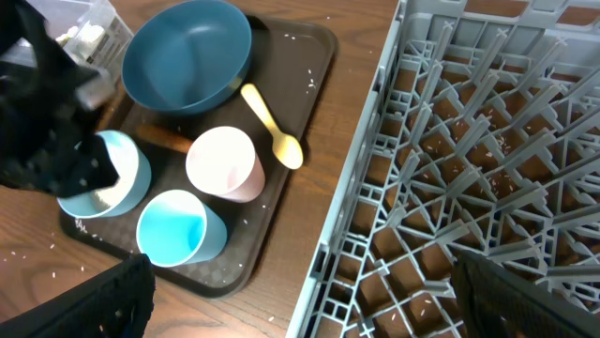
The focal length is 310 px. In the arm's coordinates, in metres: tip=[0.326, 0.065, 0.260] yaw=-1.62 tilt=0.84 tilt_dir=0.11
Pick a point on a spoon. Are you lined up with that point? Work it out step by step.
Spoon: at (286, 145)
Going straight down, the gripper lands at: (339, 290)
Gap right in the image ≈ -0.058 m
Gap up in the image ≈ 0.169 m
Image right, in the arm's axes = (cos(yaw), sin(yaw)) = (cos(-1.62), sin(-1.62)) = (-0.049, -0.999)
Image up, in the arm's axes = (-sin(yaw), cos(yaw)) = (0.999, -0.049)
Move = gap right × image right + gap up × image up = -0.058 × (-0.049, -0.999) + 0.169 × (0.999, -0.049) = (0.172, 0.050) m
New position = tip + move = (0.326, 0.065) + (0.172, 0.050) = (0.498, 0.115) m
Distance to move = √(0.172² + 0.050²) = 0.179 m
Lined up (within 0.02 m)? 0.179 ≥ 0.02, so no
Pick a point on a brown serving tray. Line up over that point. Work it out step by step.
Brown serving tray: at (294, 46)
Going straight down, the gripper lands at: (339, 290)
Gap right in the image ≈ -0.053 m
Gap up in the image ≈ 0.349 m
Image right, in the arm's axes = (cos(yaw), sin(yaw)) = (cos(-1.62), sin(-1.62)) = (-0.049, -0.999)
Image up, in the arm's axes = (-sin(yaw), cos(yaw)) = (0.999, -0.049)
Move = gap right × image right + gap up × image up = -0.053 × (-0.049, -0.999) + 0.349 × (0.999, -0.049) = (0.351, 0.036) m
New position = tip + move = (0.326, 0.065) + (0.351, 0.036) = (0.677, 0.101) m
Distance to move = √(0.351² + 0.036²) = 0.353 m
Lined up before moving (within 0.02 m)? 0.353 ≥ 0.02, so no
